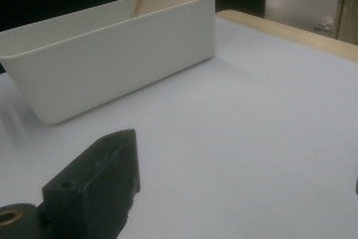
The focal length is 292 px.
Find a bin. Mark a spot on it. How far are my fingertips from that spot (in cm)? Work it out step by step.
Where the fingertips would meet: at (244, 142), depth ≈ 11.2 cm
Bin: at (112, 48), depth ≈ 34.4 cm
Forward = object depth − fingertip depth = 34.4 − 11.2 = 23.2 cm
Right of the fingertips ≈ -13.8 cm
Down from the fingertips ≈ -9.7 cm
Straight-line distance = √(forward² + right² + down²) = √(23.2² + (-13.8)² + (-9.7)²) = 28.7 cm
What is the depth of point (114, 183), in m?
0.08
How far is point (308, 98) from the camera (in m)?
0.36
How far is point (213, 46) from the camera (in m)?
0.44
